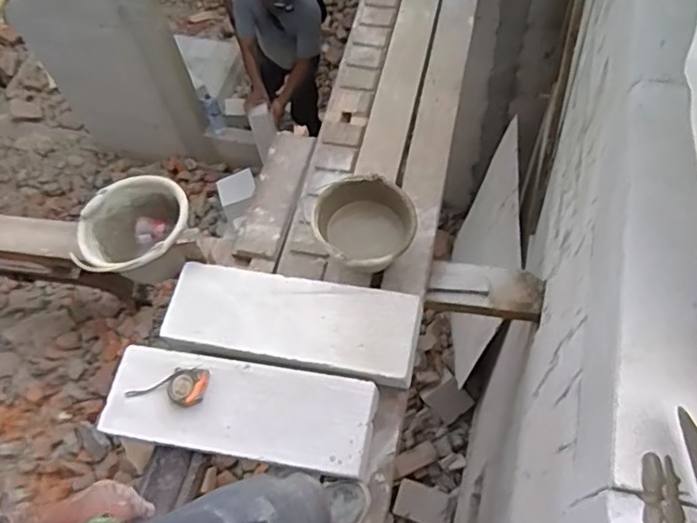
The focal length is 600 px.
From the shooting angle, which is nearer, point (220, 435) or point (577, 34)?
point (220, 435)

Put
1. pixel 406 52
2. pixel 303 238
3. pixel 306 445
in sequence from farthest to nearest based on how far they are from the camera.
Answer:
pixel 406 52, pixel 303 238, pixel 306 445

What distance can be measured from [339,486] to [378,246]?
0.58 m

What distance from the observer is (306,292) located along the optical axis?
1.47m

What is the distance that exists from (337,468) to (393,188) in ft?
2.15

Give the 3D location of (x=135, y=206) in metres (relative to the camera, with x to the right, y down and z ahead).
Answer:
(-0.599, -0.157, 1.704)

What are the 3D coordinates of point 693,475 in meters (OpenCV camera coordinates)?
(0.368, 0.228, 0.643)

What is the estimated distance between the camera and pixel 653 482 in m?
0.65

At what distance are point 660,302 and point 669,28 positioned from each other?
506 millimetres

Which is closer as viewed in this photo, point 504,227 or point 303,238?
point 303,238

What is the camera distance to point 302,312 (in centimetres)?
145.2

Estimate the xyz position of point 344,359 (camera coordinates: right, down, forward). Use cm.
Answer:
(-0.7, 22.0, 137.5)

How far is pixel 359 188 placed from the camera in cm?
152.3

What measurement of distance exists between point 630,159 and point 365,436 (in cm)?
78.6

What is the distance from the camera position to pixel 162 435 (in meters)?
1.41

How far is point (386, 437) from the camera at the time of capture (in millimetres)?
1411

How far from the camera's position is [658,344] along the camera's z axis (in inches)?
28.14

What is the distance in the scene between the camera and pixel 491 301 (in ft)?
5.22

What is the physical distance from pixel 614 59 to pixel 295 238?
0.93m

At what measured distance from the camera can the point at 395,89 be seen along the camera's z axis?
1.85 meters

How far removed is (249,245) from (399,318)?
1.754ft

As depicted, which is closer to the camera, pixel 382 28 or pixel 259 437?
pixel 259 437

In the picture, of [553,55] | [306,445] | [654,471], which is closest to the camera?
[654,471]
